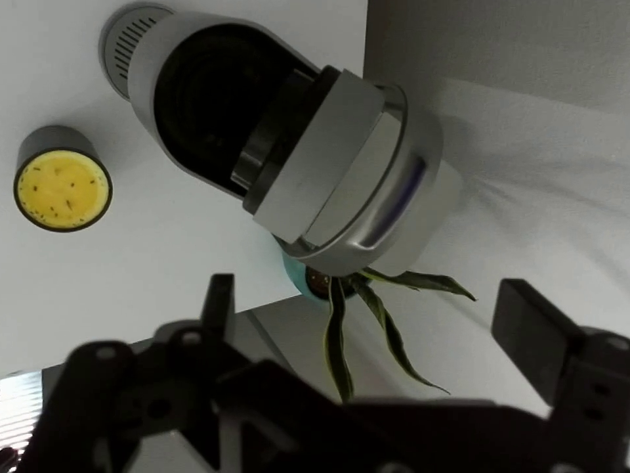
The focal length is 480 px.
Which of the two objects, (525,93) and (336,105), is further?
(525,93)

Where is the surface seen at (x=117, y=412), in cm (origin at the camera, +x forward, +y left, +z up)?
(9.2, 3.9, -3.5)

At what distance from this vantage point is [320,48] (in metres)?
0.632

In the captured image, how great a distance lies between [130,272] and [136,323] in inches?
3.38

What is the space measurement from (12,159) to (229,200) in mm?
267

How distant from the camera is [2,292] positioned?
22.32 inches

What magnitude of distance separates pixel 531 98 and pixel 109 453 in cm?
77.4

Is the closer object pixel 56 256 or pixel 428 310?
pixel 56 256

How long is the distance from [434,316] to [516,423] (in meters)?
0.998

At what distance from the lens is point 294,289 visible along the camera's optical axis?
79.6cm

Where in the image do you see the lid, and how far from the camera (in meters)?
(322, 158), 0.232 meters

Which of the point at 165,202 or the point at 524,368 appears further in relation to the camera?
the point at 165,202

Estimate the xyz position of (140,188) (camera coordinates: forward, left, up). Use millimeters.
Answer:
(595, 220, 61)

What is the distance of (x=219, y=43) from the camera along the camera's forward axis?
29.4 centimetres

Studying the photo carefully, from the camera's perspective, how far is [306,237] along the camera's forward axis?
25.6 centimetres

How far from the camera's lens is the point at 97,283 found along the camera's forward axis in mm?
623

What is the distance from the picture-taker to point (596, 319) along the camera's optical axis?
2.422 feet

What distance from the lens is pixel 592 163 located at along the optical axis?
681 millimetres
